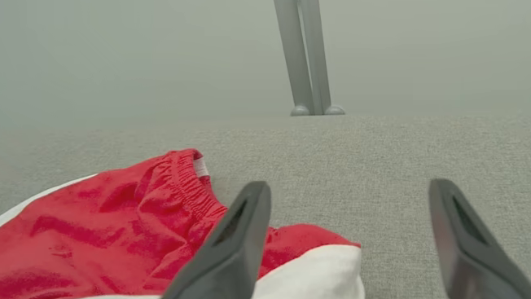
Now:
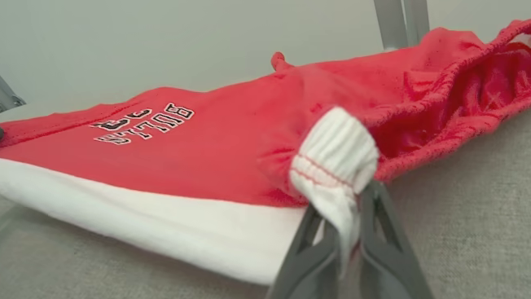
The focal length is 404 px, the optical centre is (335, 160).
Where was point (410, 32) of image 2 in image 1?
[314, 97]
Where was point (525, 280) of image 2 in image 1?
[367, 218]
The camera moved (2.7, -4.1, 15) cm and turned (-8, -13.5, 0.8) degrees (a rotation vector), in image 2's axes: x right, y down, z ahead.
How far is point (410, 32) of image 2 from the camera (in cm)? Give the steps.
Match in image 1: (314, 97)
Lens distortion: small
With the camera's turn undone = (314, 97) rotated by (8, 13.5, -0.8) degrees = (410, 35)
Parallax in y = 35 − 32 = 3 px, too small to triangulate
Depth by eye ≈ 58.7 cm
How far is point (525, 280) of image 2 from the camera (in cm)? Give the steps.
Match in image 1: (367, 218)
Lens distortion: small
With the camera's turn undone = (367, 218) rotated by (8, 13.5, -0.8) degrees = (466, 161)
Parallax in y = 161 − 280 = -119 px
Pixels from centre = 161 − 160 = 1 px
Depth = (focal length × move down − pixels from centre × move ahead) / parallax = (404 × (-4.1) − 1 × 15) / (-119) = (-1656.4 − 15) / (-119) = -1671.4 / (-119) = 14.0 cm
